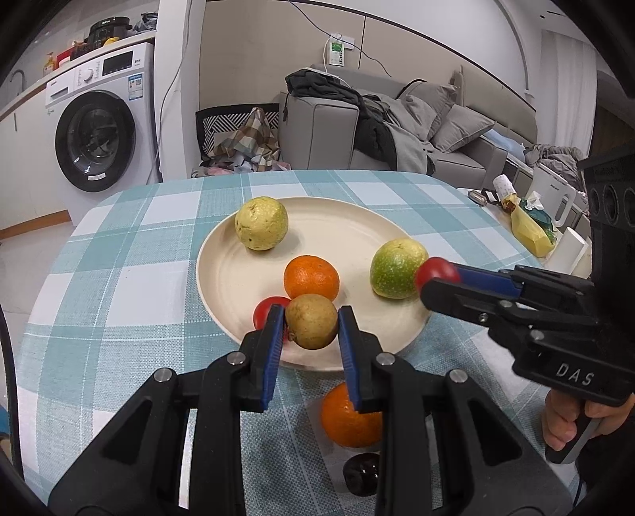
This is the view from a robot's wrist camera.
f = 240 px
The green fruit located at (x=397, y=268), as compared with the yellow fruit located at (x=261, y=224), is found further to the right in the image.
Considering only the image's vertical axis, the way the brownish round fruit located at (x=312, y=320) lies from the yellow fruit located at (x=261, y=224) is down.
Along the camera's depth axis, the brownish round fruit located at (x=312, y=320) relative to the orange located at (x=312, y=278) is closer.
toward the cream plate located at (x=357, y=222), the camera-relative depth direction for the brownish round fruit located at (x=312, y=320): farther
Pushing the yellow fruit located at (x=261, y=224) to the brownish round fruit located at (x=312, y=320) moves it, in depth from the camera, closer
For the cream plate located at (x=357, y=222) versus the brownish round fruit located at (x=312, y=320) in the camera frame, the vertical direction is up.
